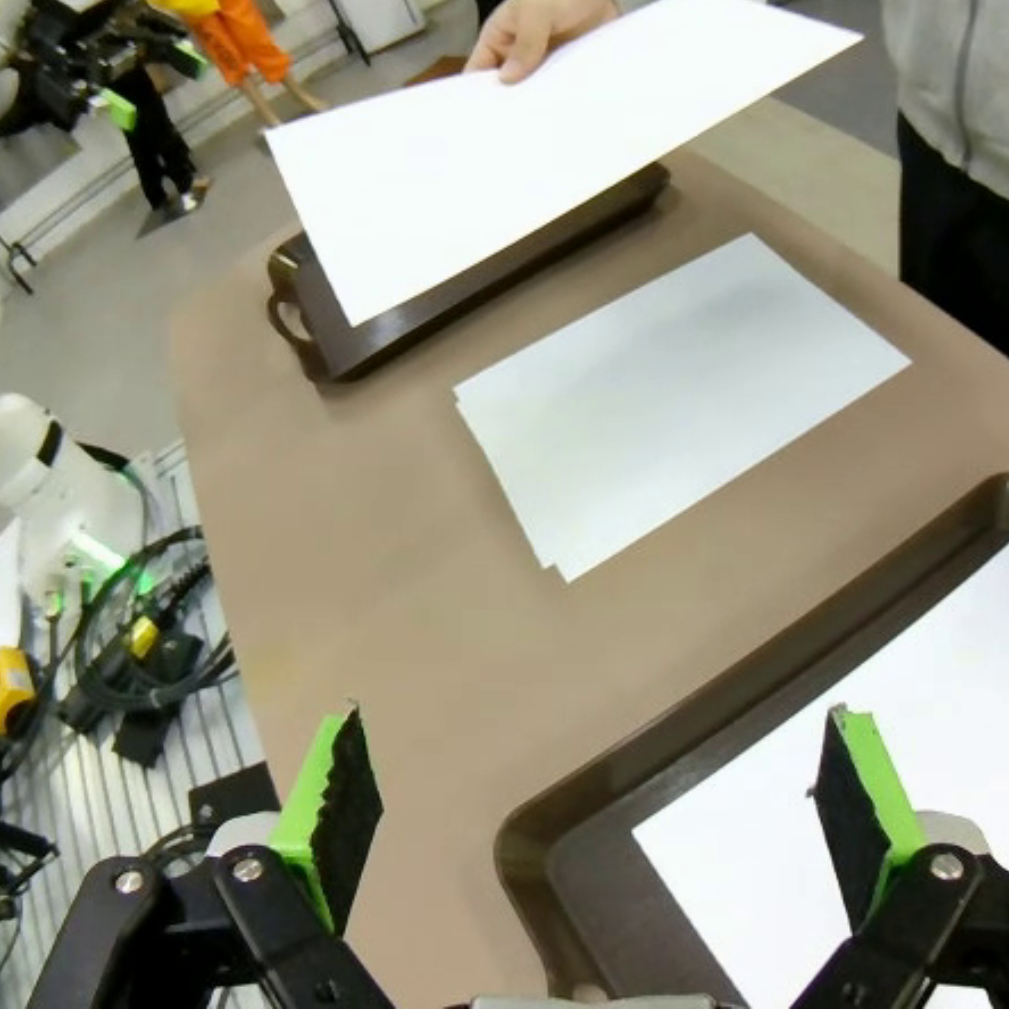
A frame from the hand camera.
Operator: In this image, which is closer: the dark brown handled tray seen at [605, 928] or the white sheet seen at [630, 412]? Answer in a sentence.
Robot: Looking at the dark brown handled tray seen at [605, 928] and the white sheet seen at [630, 412], the camera sits closer to the dark brown handled tray.
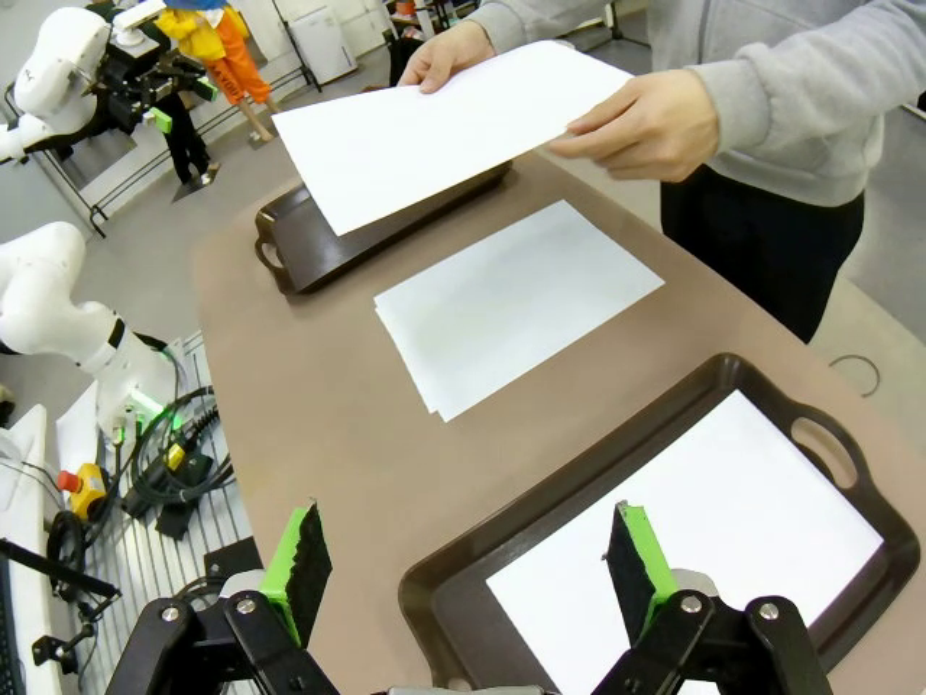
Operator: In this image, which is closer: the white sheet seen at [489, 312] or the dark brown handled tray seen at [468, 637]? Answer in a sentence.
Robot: Looking at the white sheet seen at [489, 312] and the dark brown handled tray seen at [468, 637], the camera sits closer to the dark brown handled tray.
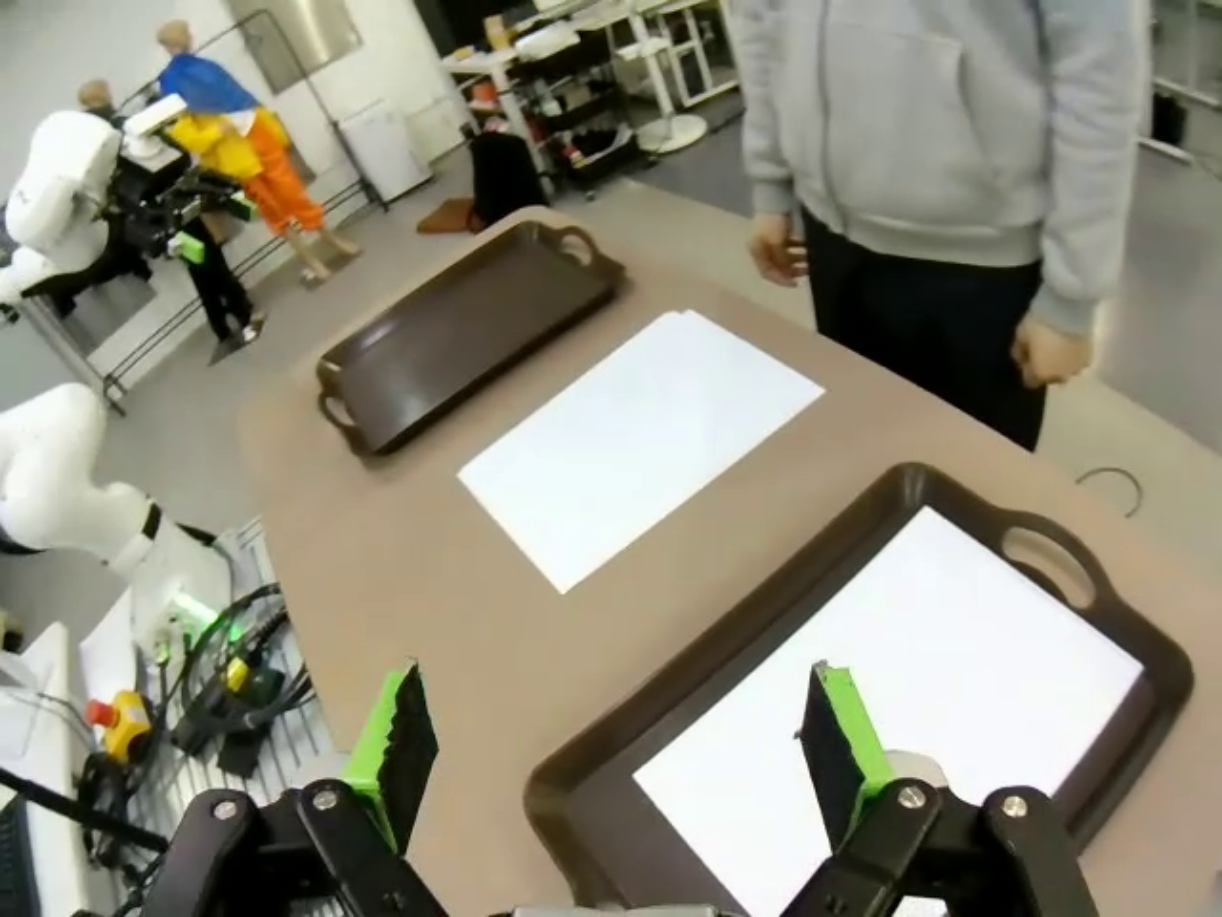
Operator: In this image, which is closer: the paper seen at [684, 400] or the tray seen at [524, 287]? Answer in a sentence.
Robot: Looking at the paper seen at [684, 400] and the tray seen at [524, 287], the camera sits closer to the paper.
